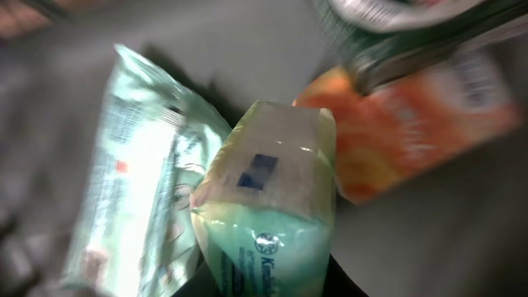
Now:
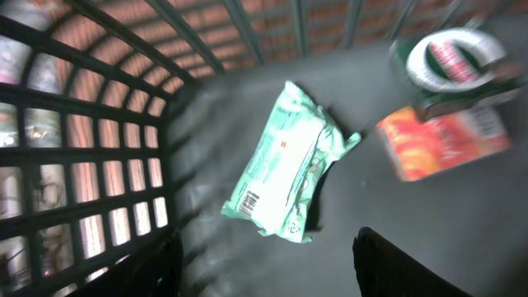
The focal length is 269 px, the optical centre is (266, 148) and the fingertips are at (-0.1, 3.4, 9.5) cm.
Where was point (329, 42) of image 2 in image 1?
out of view
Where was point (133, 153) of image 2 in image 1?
out of view
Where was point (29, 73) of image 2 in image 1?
out of view
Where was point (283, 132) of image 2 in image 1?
[120, 144]
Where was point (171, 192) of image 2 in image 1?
out of view
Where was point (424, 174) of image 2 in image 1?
[374, 191]
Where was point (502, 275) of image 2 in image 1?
out of view
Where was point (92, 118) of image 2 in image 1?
out of view
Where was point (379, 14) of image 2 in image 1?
out of view
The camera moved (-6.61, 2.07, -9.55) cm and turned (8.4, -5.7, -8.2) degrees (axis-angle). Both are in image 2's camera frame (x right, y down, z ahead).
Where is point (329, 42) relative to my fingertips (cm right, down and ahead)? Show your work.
Match in image 1: out of view, so can't triangulate
Estimated depth ≈ 20.8 cm
Right of the camera = (x − centre x) × depth / focal length = (329 − 266) × 20.8 / 269 = 4.9 cm
Down from the camera = (y − centre y) × depth / focal length = (42 − 148) × 20.8 / 269 = -8.2 cm
Offset = (right, down, depth) − fingertips = (4.9, -8.2, 20.8) − (-0.1, 3.4, 9.5) = (5.0, -11.6, 11.3) cm
If I closed now, would that point be between the fingertips? no
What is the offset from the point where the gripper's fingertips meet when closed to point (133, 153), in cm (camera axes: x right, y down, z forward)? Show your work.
Match in image 1: out of view, so can't triangulate
Estimated depth ≈ 21.4 cm
Right of the camera = (x − centre x) × depth / focal length = (133 − 266) × 21.4 / 269 = -10.6 cm
Down from the camera = (y − centre y) × depth / focal length = (153 − 148) × 21.4 / 269 = 0.4 cm
Offset = (right, down, depth) − fingertips = (-10.6, 0.4, 21.4) − (-0.1, 3.4, 9.5) = (-10.5, -3.0, 11.9) cm
If I closed now, would that point be between the fingertips? no
